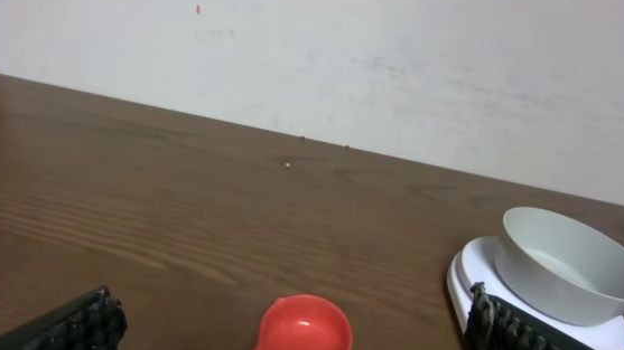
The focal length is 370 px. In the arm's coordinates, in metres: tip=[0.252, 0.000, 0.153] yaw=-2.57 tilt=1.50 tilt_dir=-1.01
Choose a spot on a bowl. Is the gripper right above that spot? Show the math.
Bowl: at (550, 244)
Spot straight below the gripper: below the picture
Gap right in the picture: about 0.277 m
Gap up in the picture: about 0.219 m
Picture right, in the arm's axes = (cos(yaw), sin(yaw)) = (cos(-2.57), sin(-2.57)) = (-0.841, -0.541)
Picture up, in the arm's axes = (-sin(yaw), cos(yaw)) = (0.541, -0.841)
Move = gap right * picture right + gap up * picture up = 0.277 * (-0.841, -0.541) + 0.219 * (0.541, -0.841) = (-0.114, -0.334) m
New position = tip + move = (0.252, 0.000) + (-0.114, -0.334) = (0.138, -0.334) m
Distance to move = sqrt((-0.114)^2 + (-0.334)^2) = 0.353 m
Lined up (within 0.02 m)? 0.353 >= 0.02, so no
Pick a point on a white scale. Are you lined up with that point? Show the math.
White scale: at (605, 337)
Spot straight below the gripper: below the picture
Gap right in the picture: about 0.278 m
Gap up in the picture: about 0.126 m
Picture right, in the arm's axes = (cos(yaw), sin(yaw)) = (cos(-2.57), sin(-2.57)) = (-0.841, -0.541)
Picture up, in the arm's axes = (-sin(yaw), cos(yaw)) = (0.541, -0.841)
Move = gap right * picture right + gap up * picture up = 0.278 * (-0.841, -0.541) + 0.126 * (0.541, -0.841) = (-0.166, -0.256) m
New position = tip + move = (0.252, 0.000) + (-0.166, -0.256) = (0.086, -0.256) m
Distance to move = sqrt((-0.166)^2 + (-0.256)^2) = 0.305 m
Lined up (within 0.02 m)? 0.305 >= 0.02, so no
